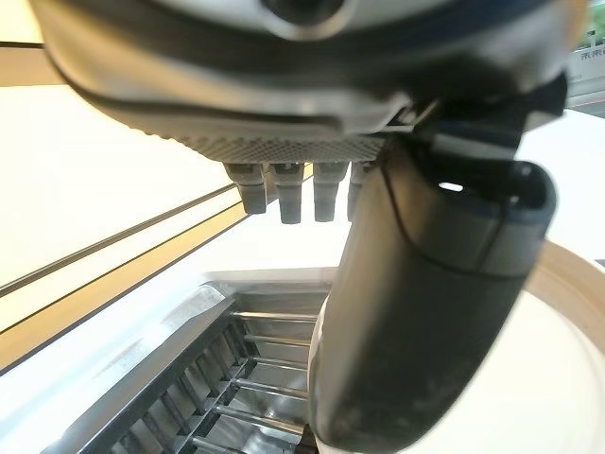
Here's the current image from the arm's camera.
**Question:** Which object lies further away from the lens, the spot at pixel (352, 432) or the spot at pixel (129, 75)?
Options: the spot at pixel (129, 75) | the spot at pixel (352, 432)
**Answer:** the spot at pixel (352, 432)

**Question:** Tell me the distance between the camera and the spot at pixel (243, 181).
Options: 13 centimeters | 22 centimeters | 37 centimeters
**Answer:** 13 centimeters

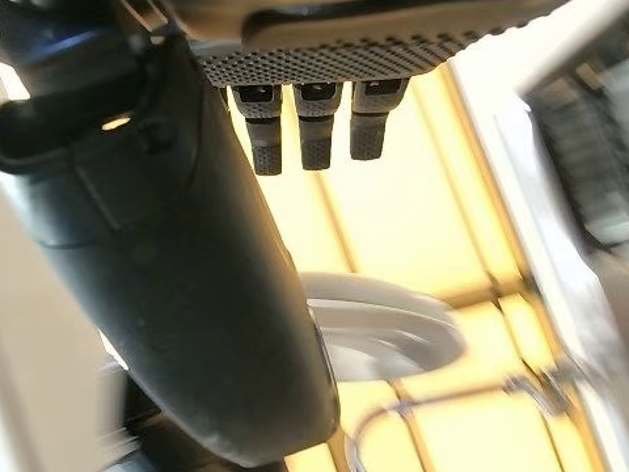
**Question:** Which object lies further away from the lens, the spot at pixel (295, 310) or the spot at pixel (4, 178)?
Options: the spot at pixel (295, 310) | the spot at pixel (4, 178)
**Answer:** the spot at pixel (295, 310)

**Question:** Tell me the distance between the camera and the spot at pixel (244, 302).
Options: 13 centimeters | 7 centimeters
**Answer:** 7 centimeters

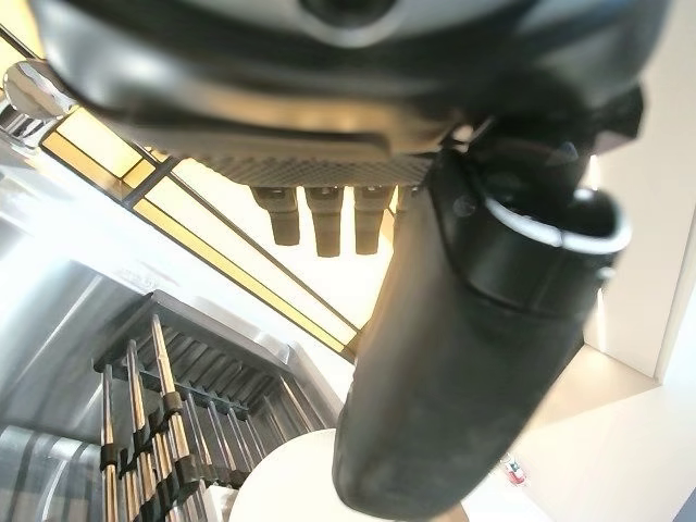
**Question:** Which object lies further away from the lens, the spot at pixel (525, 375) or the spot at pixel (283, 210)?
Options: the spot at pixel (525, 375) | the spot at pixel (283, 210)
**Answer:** the spot at pixel (283, 210)

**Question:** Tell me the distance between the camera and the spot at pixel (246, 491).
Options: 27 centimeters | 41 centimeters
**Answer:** 27 centimeters

